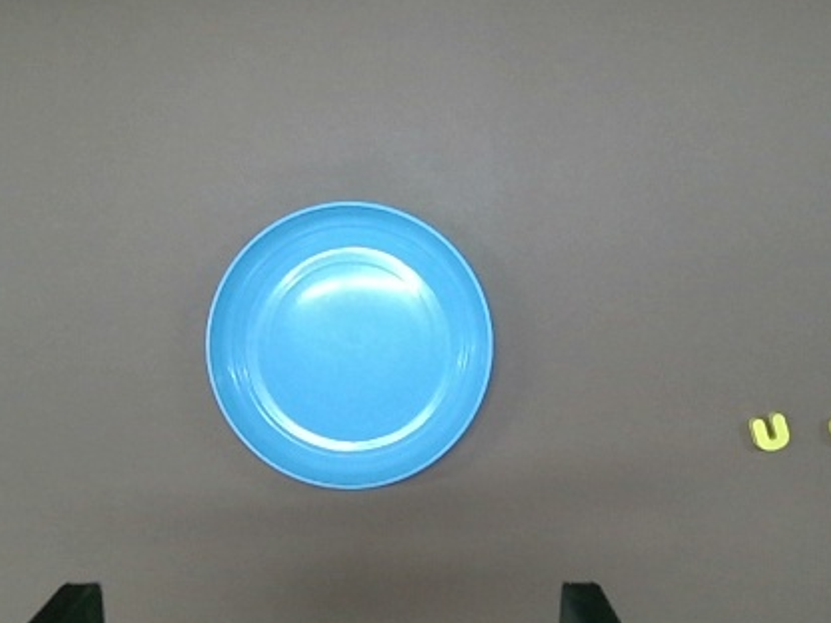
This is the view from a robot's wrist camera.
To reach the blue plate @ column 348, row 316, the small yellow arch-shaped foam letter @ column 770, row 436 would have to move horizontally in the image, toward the left.
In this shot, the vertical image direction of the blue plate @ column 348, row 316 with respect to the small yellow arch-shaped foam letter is up.
